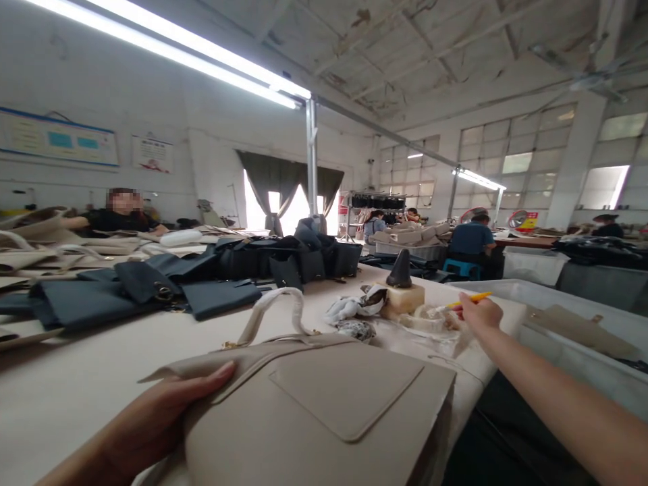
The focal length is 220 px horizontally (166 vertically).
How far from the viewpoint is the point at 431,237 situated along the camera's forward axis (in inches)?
116.80

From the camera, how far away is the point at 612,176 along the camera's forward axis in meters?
6.252

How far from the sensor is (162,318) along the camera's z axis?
2.029ft

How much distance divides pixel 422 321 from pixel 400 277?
14.4 cm

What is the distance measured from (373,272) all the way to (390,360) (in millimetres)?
755

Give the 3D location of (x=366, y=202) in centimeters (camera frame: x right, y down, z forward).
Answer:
(137.7, -173.0, 671.1)

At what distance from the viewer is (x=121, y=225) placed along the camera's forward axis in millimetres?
2219

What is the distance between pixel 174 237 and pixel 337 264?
3.995ft

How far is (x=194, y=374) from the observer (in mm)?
228

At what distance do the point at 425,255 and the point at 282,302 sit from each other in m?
2.975

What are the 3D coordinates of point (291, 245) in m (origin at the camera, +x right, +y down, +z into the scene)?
(-0.120, 0.011, 0.865)

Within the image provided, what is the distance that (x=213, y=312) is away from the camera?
61.3cm

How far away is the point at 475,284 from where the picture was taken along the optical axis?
1.033 meters

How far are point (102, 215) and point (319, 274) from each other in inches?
92.83

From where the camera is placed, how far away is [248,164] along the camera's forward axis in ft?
22.422

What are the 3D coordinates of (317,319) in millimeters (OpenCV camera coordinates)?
(-13, 276, 583)

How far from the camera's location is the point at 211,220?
496.2 cm

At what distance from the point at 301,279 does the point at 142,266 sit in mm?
489
